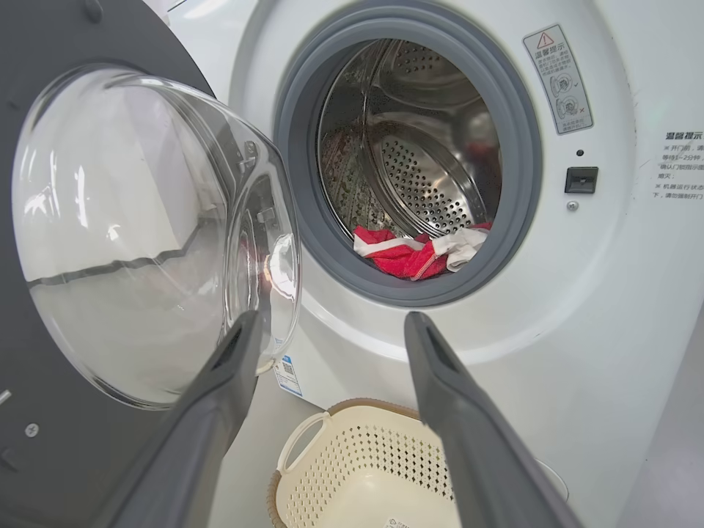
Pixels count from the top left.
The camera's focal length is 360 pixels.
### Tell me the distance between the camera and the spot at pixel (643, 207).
0.287 metres

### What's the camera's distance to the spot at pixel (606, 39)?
0.268 metres

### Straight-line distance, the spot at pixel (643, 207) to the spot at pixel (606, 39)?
0.121 metres

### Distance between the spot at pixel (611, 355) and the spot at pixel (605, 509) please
0.227 metres

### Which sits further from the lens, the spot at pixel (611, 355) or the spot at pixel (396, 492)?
The spot at pixel (396, 492)

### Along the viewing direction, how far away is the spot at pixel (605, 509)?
0.420 metres

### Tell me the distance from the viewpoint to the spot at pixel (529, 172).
0.339 metres

